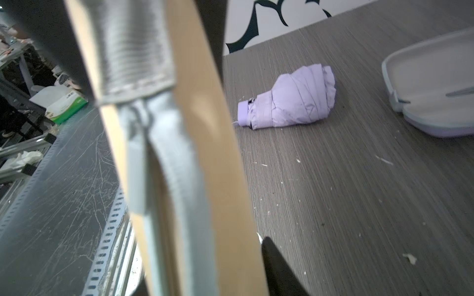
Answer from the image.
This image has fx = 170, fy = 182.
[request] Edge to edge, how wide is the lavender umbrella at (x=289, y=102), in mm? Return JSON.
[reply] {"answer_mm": 102}
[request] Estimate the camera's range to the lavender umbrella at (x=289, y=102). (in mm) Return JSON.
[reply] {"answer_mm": 297}
